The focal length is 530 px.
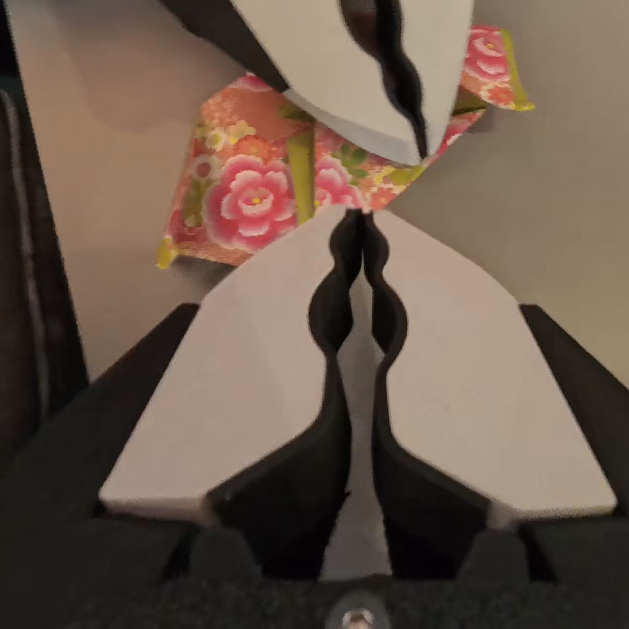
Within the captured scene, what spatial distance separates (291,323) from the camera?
0.091m

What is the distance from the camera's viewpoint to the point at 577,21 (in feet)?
0.561

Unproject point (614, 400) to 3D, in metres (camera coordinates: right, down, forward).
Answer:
(0.044, 0.012, 0.075)

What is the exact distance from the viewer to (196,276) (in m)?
0.185

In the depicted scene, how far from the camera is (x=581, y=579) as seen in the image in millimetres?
57

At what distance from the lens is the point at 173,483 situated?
0.228 feet

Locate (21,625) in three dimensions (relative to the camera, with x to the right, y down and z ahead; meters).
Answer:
(-0.028, 0.030, 0.059)

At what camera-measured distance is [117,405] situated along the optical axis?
0.262 feet

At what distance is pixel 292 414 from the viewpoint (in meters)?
0.077

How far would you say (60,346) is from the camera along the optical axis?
23.8 cm

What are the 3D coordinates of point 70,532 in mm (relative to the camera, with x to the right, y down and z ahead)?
(-27, 24, 66)

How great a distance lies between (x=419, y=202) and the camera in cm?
17.6
